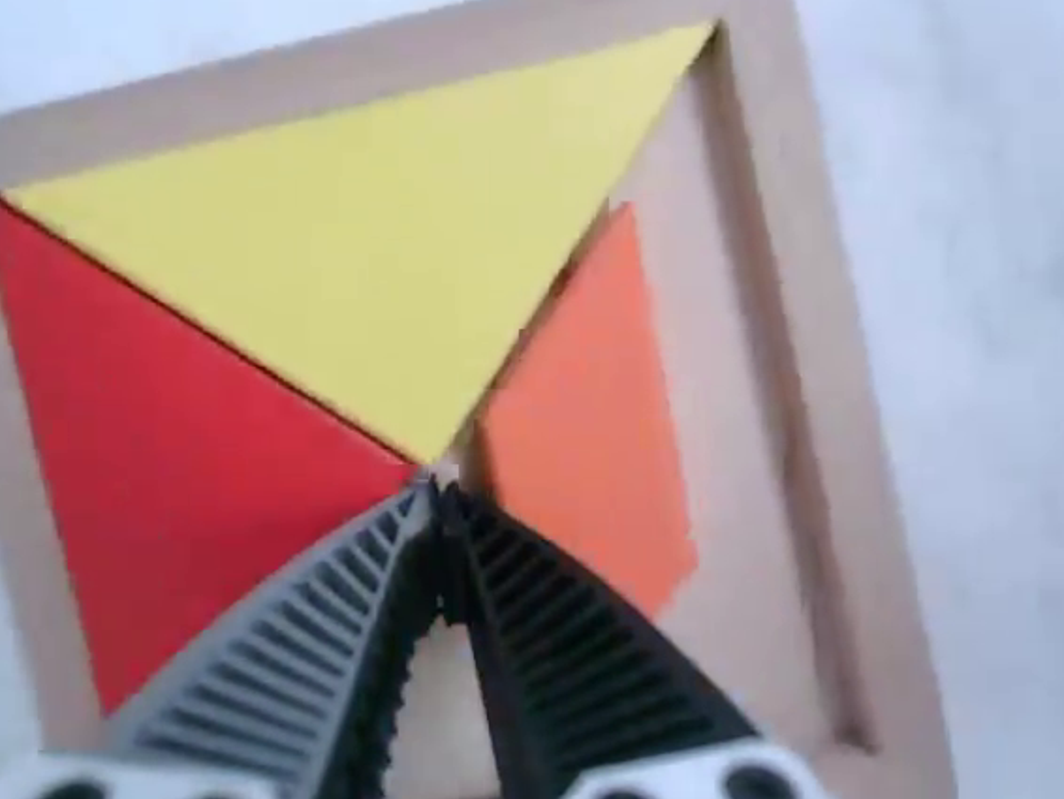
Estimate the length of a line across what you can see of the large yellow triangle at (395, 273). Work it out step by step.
Real size ~ 4.9 cm
Edges: (355, 107), (439, 456)
Size in the image = sqrt((439 - 355)**2 + (456 - 107)**2) = 359 px
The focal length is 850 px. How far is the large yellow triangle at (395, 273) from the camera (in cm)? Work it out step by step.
Depth = focal length * real size / size in the image = 850 * 4.9 / 359 = 11.6 cm
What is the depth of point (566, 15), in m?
0.116
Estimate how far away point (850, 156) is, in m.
0.117
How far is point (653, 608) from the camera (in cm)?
12.1
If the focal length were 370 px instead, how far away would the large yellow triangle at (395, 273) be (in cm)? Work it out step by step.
Depth = focal length * real size / size in the image = 370 * 4.9 / 359 = 5.1 cm
